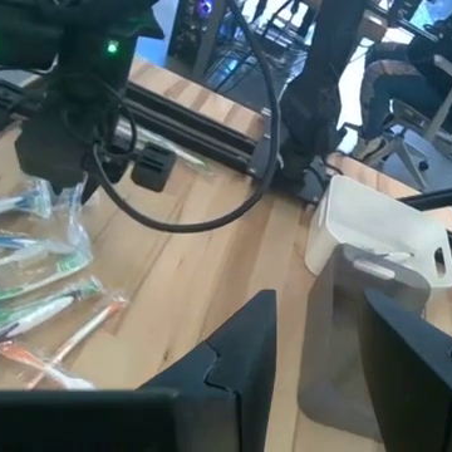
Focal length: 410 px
What advance is still needed to bring the fingertips level with the toothbrush near (117, 303)? (in centimetres)
About 27.0 cm.
Should the hand be moved left or right to match up with the toothbrush near (117, 303)?
Left.
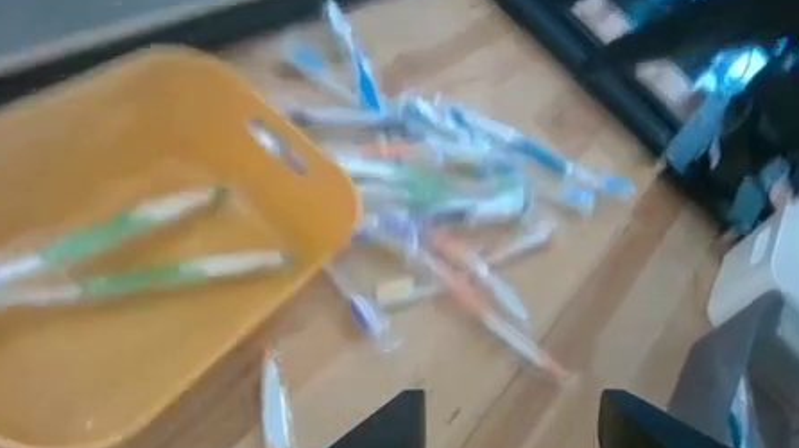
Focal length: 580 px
What advance is still needed to bring the fingertips level with the orange tray near (54, 379)? (in centimetres)
About 16.0 cm.
Should the hand be moved left or right to match up with the orange tray near (54, 379)?
Left.
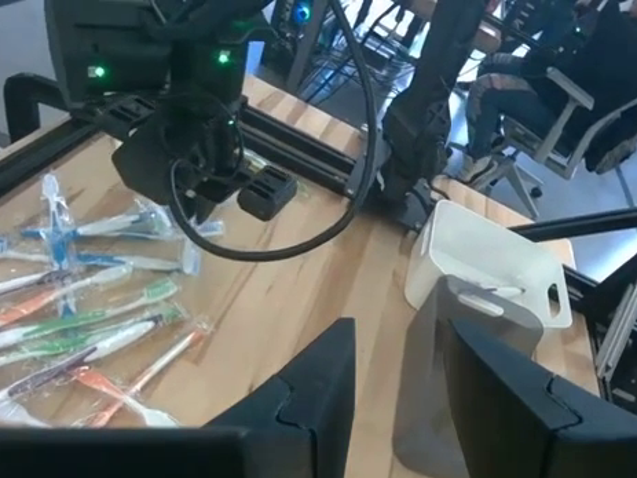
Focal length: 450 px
What advance is still needed to bring the fingertips level with the toothbrush near (37, 280)? (in centimetres)
About 25.1 cm.
Should the hand be moved left or right to match up with the toothbrush near (37, 280)?
Left.
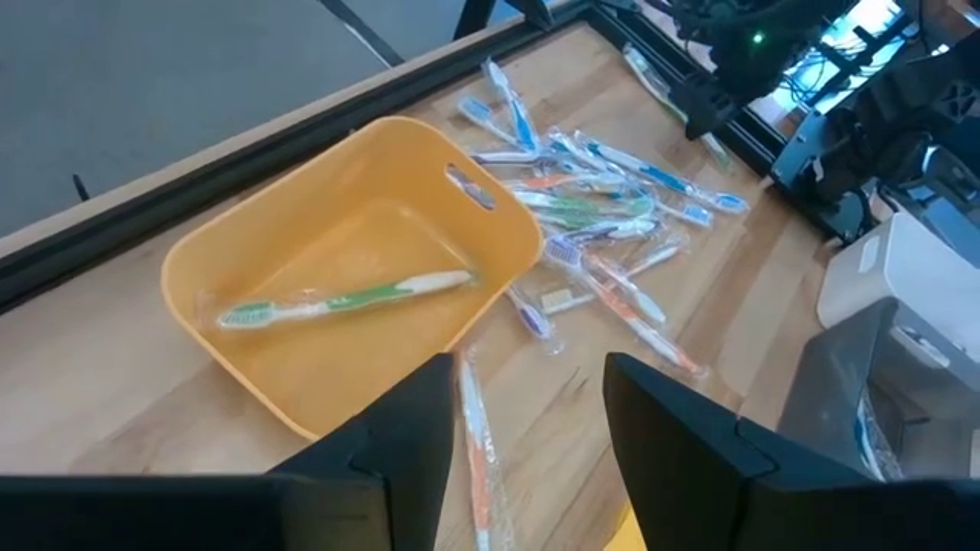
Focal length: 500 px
What advance is still needed to bring the fingertips level with the orange tray near (365, 221)? (in centimetres)
About 28.2 cm.
Should the hand be moved left or right to match up with the orange tray near (365, 221)?
Left.
